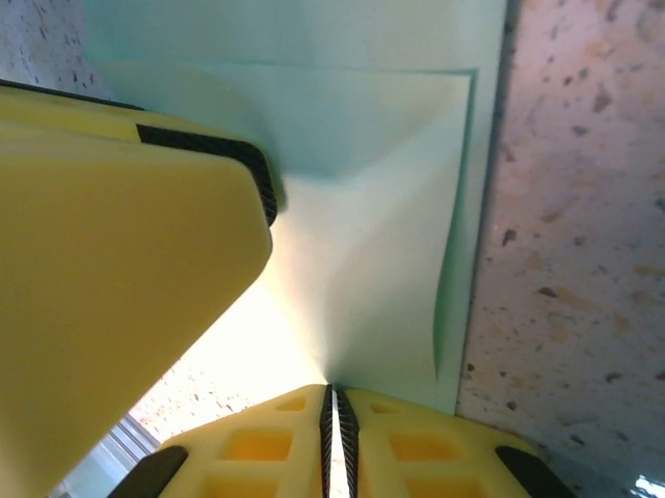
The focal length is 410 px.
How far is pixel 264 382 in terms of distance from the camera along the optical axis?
0.370ft

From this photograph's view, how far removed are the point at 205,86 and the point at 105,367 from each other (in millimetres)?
58

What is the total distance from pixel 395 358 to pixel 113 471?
0.33 metres

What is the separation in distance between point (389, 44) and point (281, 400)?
0.211 ft

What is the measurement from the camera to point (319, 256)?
0.254ft

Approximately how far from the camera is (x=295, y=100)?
66mm

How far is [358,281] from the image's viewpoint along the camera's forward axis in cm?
7.4

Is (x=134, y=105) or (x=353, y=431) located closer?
(x=353, y=431)

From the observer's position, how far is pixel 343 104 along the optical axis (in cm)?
6.1

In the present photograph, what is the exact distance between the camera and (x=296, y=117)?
0.220 feet

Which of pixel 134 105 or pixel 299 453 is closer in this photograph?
pixel 299 453

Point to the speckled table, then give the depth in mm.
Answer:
[582, 270], 50 mm

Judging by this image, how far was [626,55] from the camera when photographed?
0.131 ft

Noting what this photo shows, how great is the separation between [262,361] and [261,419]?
3.8cm

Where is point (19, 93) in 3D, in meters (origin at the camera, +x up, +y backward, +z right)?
(0.028, -0.071, -0.056)

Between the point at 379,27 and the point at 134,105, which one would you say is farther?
the point at 134,105

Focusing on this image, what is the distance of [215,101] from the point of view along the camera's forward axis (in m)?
0.08

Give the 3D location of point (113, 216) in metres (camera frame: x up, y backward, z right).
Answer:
(0.004, -0.039, -0.021)
